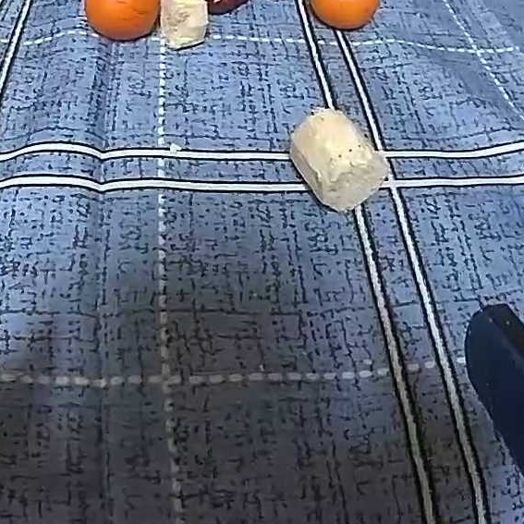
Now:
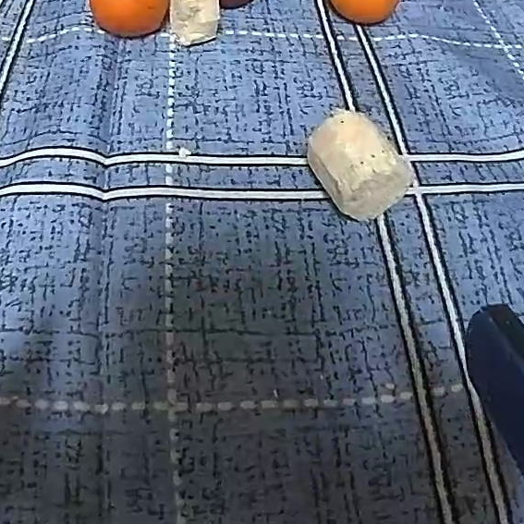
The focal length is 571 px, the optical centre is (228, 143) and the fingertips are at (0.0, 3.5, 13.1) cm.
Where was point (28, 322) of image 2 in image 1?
[30, 304]
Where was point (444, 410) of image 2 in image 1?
[418, 385]
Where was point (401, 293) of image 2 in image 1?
[377, 277]
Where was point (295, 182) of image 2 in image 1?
[278, 176]
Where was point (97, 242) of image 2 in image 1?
[94, 230]
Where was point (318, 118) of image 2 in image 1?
[299, 117]
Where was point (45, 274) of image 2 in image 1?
[46, 259]
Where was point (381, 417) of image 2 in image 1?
[359, 390]
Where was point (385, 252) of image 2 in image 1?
[362, 240]
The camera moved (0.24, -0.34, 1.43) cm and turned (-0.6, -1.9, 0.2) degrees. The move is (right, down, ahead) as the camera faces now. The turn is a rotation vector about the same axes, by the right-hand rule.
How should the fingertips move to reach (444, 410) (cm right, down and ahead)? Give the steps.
In image 1: (418, 385)
Lens distortion: too large to triangulate
Estimated depth ≈ 13.6 cm
Right of the camera ≈ 5.9 cm
Down from the camera ≈ 7.3 cm
Offset = (right, down, depth) - fingertips = (5.9, 7.3, 13.6) - (0.0, 3.5, 13.1) = (5.9, 3.8, 0.5) cm
Would closing now pinch that exact spot? no
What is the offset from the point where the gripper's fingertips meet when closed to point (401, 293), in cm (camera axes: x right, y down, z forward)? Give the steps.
In image 1: (377, 277)
Lens distortion: large, but it mostly cancels out here
Corrected for the turn = (377, 277) rotated by (0.6, 1.9, -0.2) degrees = (397, 271)
Parallax in y = 271 - 293 = -22 px
Pixels from centre = 271 - 143 = 128 px
Depth = (focal length * move down - pixels from centre * move ahead) / parallax = (571 * (-0.34) - 128 * 1.43) / (-22) = (-194.14 - 183.04) / (-22) = -377.18 / (-22) = 17.1 cm
Right of the camera ≈ 5.5 cm
Down from the camera ≈ 4.8 cm
Offset = (right, down, depth) - fingertips = (5.5, 4.8, 17.1) - (0.0, 3.5, 13.1) = (5.5, 1.3, 4.0) cm
Would closing now pinch that exact spot? no
